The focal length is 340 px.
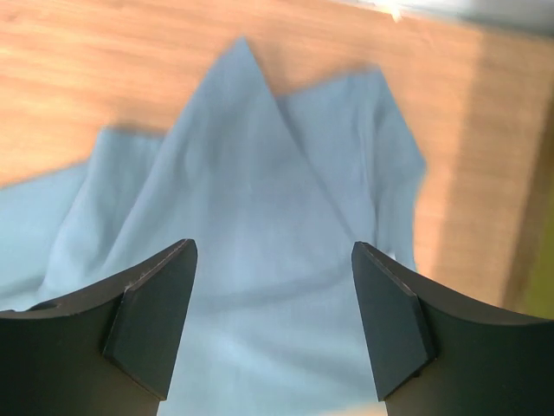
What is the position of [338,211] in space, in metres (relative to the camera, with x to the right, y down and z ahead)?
(0.044, 0.003, 0.246)

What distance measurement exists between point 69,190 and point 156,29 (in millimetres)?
126

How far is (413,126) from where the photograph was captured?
24.4cm

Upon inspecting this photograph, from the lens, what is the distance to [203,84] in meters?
0.228

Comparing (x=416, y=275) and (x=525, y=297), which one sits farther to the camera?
(x=525, y=297)

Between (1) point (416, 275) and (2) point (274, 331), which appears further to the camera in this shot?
(2) point (274, 331)

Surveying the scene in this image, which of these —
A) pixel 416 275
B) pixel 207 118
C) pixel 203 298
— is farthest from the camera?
pixel 203 298

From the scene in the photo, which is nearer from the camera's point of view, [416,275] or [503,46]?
[416,275]

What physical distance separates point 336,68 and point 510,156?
0.146 metres

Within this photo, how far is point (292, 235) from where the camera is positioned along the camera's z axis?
0.812 feet

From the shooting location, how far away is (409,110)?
24.3 centimetres

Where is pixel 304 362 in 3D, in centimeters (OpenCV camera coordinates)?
(2.0, 11.9, 26.0)

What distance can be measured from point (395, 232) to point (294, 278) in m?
0.082

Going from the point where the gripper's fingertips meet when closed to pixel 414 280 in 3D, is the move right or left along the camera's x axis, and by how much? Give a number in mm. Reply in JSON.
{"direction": "right", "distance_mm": 42}

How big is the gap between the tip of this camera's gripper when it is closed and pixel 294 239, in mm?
100

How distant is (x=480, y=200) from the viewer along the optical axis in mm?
253

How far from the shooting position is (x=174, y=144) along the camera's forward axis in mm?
232

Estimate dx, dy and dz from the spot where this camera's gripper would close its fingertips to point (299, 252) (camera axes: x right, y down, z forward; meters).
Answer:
(0.019, 0.015, 0.100)

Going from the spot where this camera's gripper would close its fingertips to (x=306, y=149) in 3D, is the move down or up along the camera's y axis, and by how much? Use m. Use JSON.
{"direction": "up", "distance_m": 0.059}

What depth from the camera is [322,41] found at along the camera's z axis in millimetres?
234

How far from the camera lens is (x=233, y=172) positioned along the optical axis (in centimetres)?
24.0

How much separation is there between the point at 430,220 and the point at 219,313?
0.565 feet

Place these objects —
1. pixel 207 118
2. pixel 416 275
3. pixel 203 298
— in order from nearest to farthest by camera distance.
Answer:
pixel 416 275
pixel 207 118
pixel 203 298

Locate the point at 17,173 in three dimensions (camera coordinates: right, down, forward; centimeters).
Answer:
(-18.2, -2.4, 23.4)

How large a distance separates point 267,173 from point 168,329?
14.6cm

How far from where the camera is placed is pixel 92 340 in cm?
6.8

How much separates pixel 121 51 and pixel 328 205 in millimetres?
178
